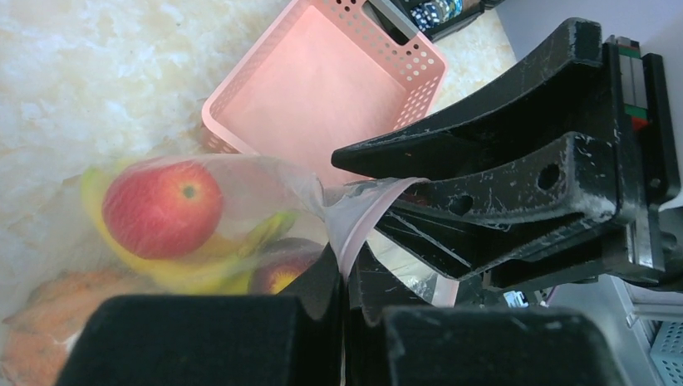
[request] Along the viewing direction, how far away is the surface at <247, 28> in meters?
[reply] 0.450m
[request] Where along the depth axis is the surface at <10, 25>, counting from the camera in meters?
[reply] 0.332m
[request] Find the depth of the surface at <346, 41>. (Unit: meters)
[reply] 0.526m
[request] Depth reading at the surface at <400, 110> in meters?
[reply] 0.539m
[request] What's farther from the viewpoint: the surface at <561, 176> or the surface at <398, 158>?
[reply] the surface at <398, 158>
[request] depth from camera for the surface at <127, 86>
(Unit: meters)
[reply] 0.369m
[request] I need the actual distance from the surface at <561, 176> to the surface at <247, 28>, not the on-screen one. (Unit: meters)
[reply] 0.447m
